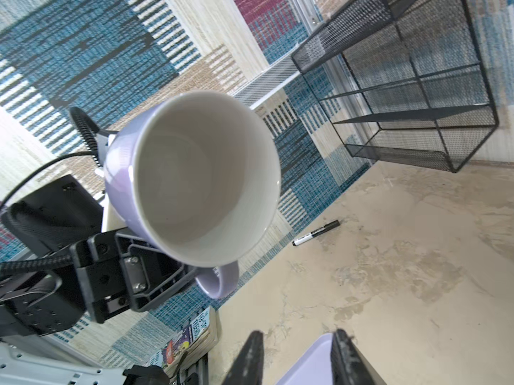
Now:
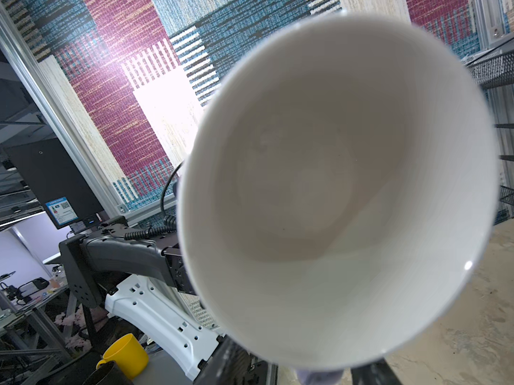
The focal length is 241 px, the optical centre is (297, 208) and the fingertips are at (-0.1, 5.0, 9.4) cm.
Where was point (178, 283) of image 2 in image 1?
[34, 326]
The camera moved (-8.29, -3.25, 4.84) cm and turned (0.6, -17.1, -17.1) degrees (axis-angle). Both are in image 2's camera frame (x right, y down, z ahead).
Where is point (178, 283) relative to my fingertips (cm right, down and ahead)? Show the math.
Same point in image 1: (34, 326)
Lens distortion: small
With the camera's turn undone = (34, 326) rotated by (-0.6, 17.1, 17.1) degrees = (138, 247)
Parallax in x = 138 - 178 = -40 px
Pixels from centre = 138 - 297 = -159 px
Depth = (focal length * move right - pixels from centre * move ahead) / parallax = (241 * (-8.29) - (-159) * 4.84) / (-40) = (-1997.89 - (-769.56)) / (-40) = -1228.33 / (-40) = 30.7 cm
Right of the camera ~ -15.3 cm
Down from the camera ~ 9.0 cm
Offset = (right, down, depth) - fingertips = (-15.3, 9.0, 30.7) - (-0.1, 5.0, 9.4) = (-15.2, 4.0, 21.3) cm
Would closing now pinch that exact spot? no
